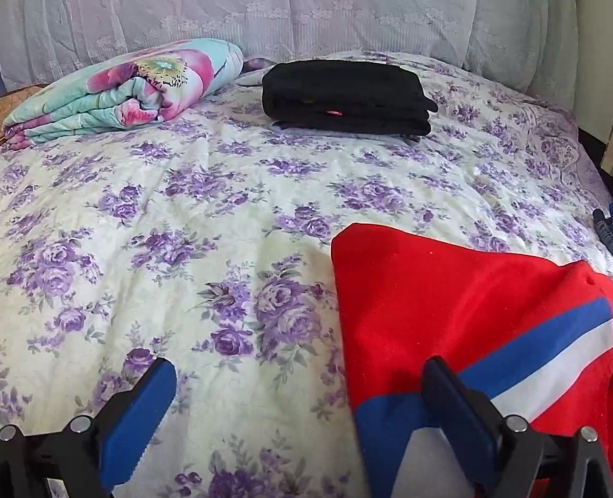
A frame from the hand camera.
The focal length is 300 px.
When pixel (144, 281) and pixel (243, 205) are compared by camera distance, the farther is pixel (243, 205).
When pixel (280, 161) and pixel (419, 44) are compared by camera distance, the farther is pixel (419, 44).
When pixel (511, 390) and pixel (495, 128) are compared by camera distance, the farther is pixel (495, 128).
